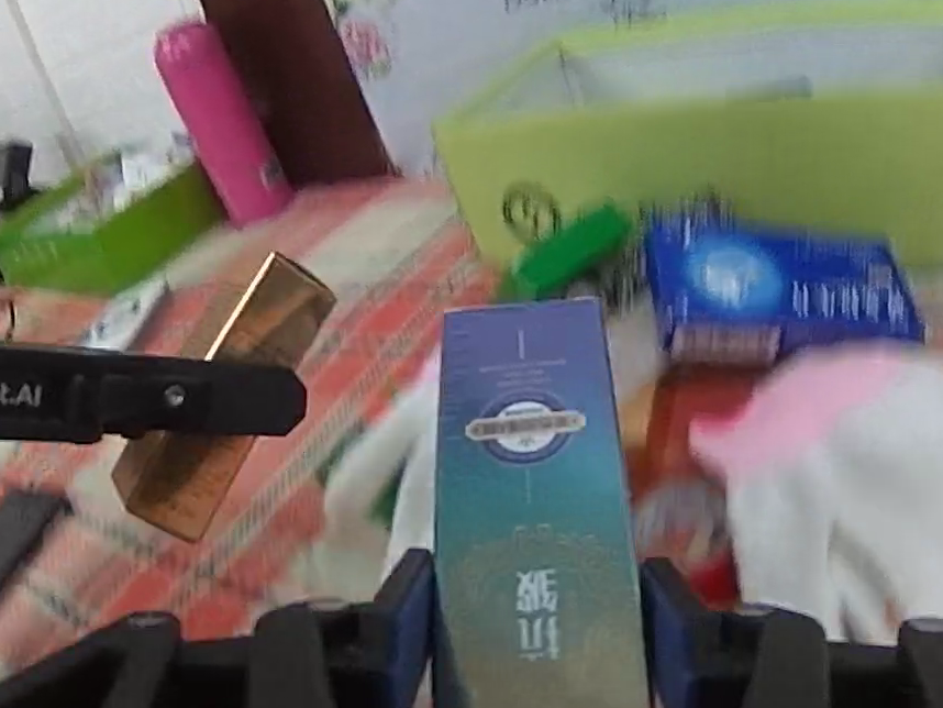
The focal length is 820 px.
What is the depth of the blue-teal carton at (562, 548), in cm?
13.3
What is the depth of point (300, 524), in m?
0.339
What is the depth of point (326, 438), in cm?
38.5
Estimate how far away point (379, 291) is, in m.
0.489
